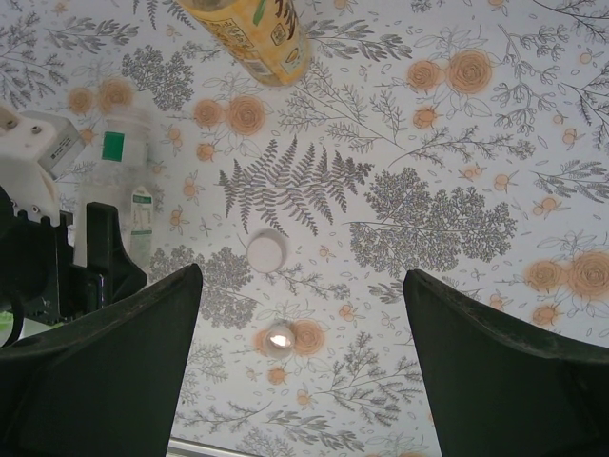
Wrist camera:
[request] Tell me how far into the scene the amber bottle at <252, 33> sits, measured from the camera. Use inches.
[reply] Somewhere near 9.4 inches.
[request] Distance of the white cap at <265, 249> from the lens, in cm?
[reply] It's roughly 38.0 centimetres from the lens.
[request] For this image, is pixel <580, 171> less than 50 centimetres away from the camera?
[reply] Yes
